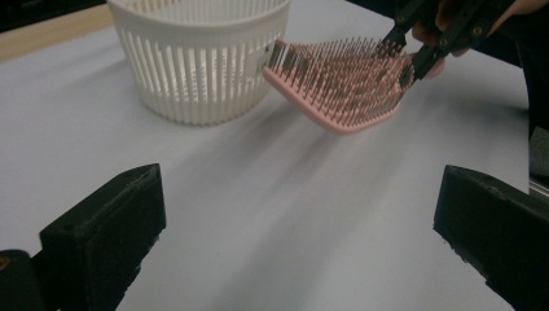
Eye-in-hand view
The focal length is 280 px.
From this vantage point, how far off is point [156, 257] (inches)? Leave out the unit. 7.4
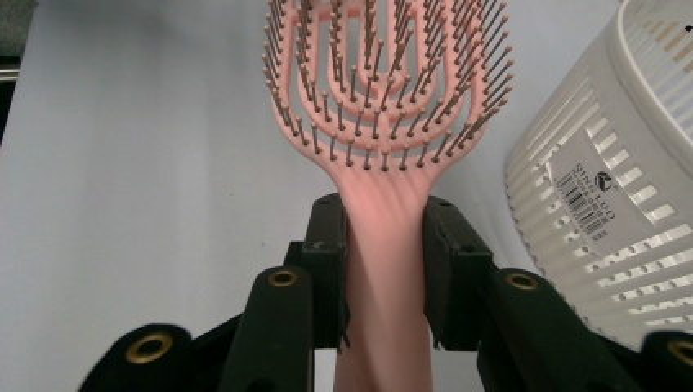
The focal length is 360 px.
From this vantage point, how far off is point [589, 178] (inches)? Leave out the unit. 5.8
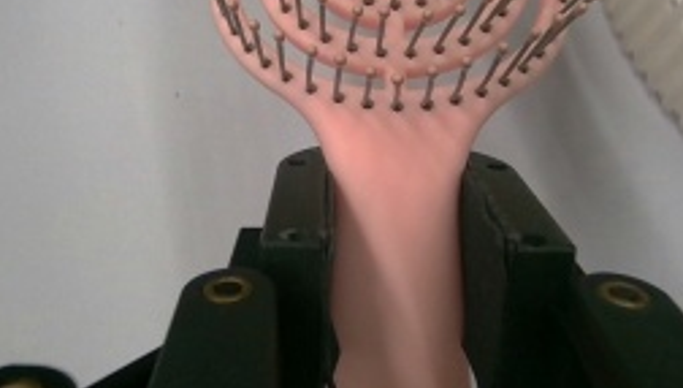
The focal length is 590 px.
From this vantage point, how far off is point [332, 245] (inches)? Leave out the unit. 3.2
